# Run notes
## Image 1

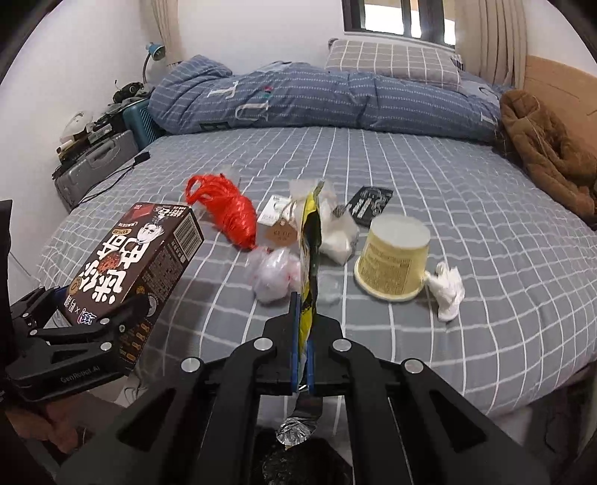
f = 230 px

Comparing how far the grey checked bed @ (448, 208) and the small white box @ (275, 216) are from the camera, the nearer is the small white box.
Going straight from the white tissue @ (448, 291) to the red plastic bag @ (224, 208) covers 12.2 in.
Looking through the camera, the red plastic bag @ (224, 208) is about 12.7 in away.
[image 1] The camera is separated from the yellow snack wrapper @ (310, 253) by 3.8 in.
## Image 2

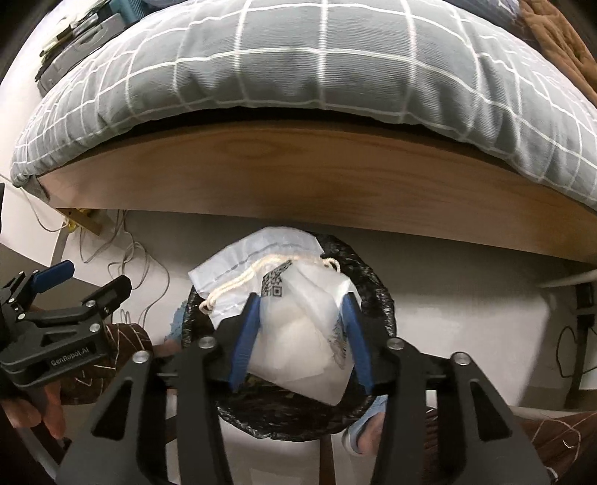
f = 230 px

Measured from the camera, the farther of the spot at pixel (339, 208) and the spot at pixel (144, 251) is the spot at pixel (144, 251).
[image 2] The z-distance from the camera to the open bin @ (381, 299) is 10.6 in.
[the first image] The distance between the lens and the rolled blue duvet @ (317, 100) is 27.6 in.
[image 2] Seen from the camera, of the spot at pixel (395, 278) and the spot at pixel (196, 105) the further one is the spot at pixel (395, 278).
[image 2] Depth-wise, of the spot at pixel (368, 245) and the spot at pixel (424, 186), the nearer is the spot at pixel (424, 186).
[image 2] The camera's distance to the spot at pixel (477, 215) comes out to 8.7 in.
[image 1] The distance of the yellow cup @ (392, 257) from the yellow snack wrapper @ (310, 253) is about 5.4 in.
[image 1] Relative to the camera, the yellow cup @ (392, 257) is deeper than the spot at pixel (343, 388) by 5.6 in.
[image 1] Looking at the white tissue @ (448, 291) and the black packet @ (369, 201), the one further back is the black packet.
